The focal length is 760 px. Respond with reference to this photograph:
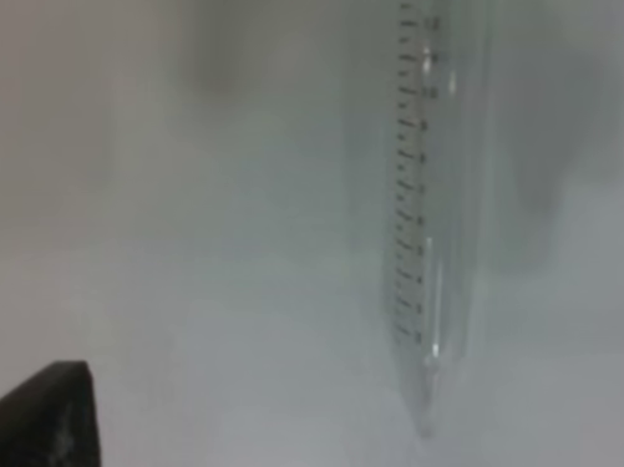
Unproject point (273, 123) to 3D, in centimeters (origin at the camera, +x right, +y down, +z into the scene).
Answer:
(-0.8, -2.4, 16.6)

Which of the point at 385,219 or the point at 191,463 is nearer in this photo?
the point at 385,219

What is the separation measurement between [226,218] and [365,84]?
0.044m

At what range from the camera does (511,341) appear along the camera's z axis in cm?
17.0

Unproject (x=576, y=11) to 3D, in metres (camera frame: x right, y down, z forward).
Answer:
(0.053, -0.045, 0.151)

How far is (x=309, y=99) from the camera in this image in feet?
0.536

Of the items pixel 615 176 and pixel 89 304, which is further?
pixel 89 304

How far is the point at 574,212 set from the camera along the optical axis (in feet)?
0.529

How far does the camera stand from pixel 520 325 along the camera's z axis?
16.9cm

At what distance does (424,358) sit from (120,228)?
76 millimetres

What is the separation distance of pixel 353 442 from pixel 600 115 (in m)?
0.093

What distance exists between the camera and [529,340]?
0.169m

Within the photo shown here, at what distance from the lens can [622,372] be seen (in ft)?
0.552

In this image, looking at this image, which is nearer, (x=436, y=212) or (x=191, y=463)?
(x=436, y=212)

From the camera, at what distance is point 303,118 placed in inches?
6.48

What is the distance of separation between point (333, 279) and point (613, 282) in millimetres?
61

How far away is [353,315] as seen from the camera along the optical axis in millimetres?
174
